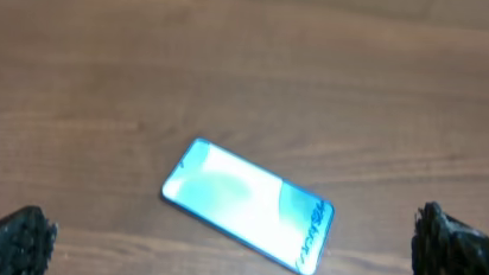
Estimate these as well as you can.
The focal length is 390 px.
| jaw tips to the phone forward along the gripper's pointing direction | 22.0 cm |
